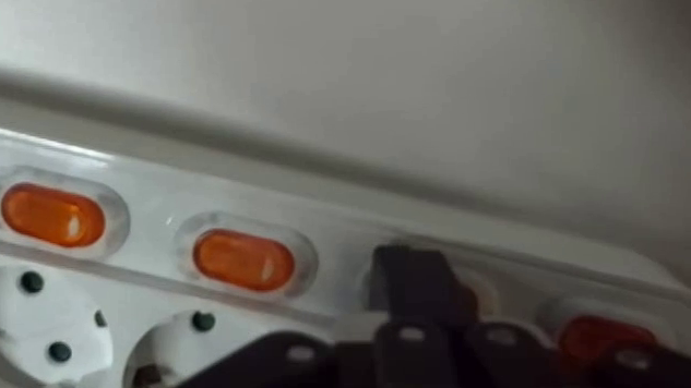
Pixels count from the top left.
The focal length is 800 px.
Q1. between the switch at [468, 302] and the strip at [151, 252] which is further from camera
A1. the strip

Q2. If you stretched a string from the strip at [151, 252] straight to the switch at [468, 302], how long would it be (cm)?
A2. 7.0 centimeters

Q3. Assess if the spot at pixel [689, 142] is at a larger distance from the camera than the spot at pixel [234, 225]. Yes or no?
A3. yes

